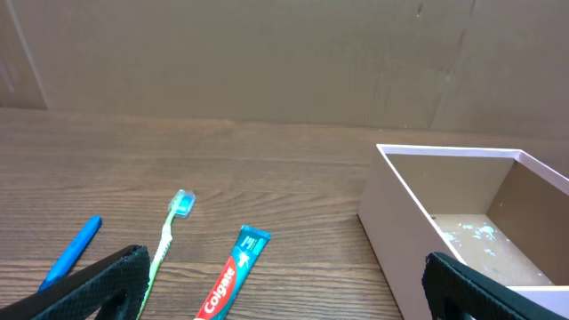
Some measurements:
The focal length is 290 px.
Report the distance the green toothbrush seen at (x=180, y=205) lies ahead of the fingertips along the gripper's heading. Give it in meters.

Still 0.221 m.

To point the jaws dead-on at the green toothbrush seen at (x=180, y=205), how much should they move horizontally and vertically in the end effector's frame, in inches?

You'd move 5.0 in left and 5.2 in down.

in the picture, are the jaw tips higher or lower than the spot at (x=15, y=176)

In the picture, the jaw tips appear lower than the spot at (x=15, y=176).

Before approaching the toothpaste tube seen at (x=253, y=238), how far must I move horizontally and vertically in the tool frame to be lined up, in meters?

Move the gripper 0.034 m left and 0.142 m down.

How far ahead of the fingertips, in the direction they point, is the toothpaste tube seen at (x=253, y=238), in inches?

Approx. 6.9 in.

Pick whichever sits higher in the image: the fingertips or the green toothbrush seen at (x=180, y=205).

In the image, the green toothbrush seen at (x=180, y=205) appears higher than the fingertips.

